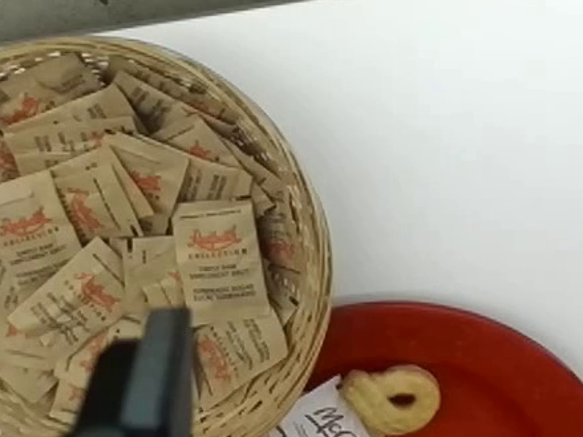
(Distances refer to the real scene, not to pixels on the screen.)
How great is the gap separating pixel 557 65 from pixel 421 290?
141 millimetres

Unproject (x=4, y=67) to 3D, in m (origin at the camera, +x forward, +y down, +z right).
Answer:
(0.503, -0.078, -0.149)

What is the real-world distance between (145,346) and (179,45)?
408mm

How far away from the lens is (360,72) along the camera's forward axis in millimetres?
522

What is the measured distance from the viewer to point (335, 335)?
547 millimetres

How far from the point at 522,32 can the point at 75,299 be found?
10.95 inches

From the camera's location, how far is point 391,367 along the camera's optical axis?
552mm

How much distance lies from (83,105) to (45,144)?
0.098ft

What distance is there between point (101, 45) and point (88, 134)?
0.049m

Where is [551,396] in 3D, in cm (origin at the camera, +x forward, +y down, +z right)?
(54.7, 10.0, 14.5)

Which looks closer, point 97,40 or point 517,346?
point 97,40

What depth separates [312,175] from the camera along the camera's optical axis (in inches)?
21.18

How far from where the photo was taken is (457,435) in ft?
1.849

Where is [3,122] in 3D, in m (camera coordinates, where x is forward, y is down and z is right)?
(0.516, -0.051, -0.153)

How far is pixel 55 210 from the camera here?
0.522 metres

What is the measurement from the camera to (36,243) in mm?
526

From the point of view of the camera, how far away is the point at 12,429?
538 millimetres

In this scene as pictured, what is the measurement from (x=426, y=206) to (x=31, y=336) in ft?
0.757

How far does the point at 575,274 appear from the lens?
1.774 ft

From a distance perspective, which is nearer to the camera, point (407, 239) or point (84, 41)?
point (84, 41)
